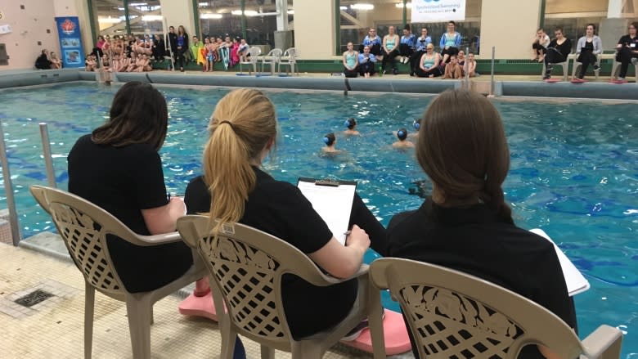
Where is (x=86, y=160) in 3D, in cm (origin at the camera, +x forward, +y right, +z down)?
(215, -92, -7)

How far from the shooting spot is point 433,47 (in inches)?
525

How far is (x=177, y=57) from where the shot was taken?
61.2 ft

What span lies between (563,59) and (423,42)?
3.46 m

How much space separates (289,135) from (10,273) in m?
5.77

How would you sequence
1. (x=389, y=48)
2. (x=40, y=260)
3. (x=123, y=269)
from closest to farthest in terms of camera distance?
1. (x=123, y=269)
2. (x=40, y=260)
3. (x=389, y=48)

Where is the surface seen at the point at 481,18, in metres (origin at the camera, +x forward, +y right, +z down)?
(14.15, 4.22, -4.19)

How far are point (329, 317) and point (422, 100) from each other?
1008 centimetres

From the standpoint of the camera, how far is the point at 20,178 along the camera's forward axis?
685 centimetres

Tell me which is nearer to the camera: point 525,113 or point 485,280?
point 485,280

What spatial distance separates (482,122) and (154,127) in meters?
1.41

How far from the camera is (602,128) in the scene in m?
8.35

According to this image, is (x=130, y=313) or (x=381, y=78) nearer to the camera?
(x=130, y=313)

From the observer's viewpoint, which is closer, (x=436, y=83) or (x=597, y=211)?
(x=597, y=211)

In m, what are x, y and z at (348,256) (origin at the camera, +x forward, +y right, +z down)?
(1.73, 0.09, 0.24)

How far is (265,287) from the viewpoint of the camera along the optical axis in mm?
1707

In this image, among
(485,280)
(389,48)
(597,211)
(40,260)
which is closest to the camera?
(485,280)

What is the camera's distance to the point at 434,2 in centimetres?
1441

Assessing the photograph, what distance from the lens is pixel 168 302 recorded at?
2.94m

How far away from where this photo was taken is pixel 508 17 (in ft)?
44.9

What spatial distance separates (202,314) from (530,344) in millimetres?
1781

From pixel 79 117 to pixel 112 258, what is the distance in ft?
33.0

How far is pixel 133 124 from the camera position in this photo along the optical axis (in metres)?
2.20
